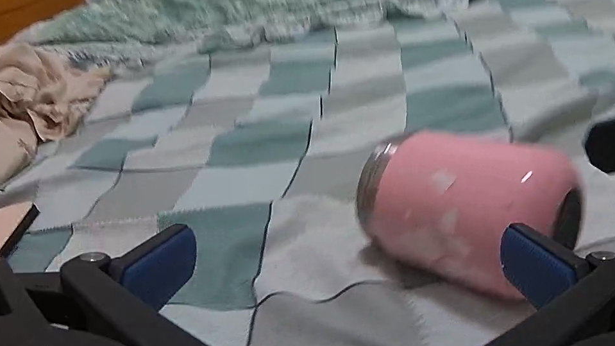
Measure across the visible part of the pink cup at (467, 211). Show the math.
True span ~ 7.5 cm
Endpoints: (450, 279), (486, 139)
Span in the image = sqrt((486 - 450)**2 + (279 - 139)**2) = 145 px
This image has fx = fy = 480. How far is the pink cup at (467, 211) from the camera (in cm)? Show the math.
Depth = focal length * true span / span in the image = 480 * 7.5 / 145 = 24.8 cm
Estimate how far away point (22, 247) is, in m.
0.35
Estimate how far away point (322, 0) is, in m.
0.95
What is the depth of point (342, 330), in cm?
22.6
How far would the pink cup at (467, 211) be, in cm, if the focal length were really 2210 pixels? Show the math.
Depth = focal length * true span / span in the image = 2210 * 7.5 / 145 = 114.3 cm
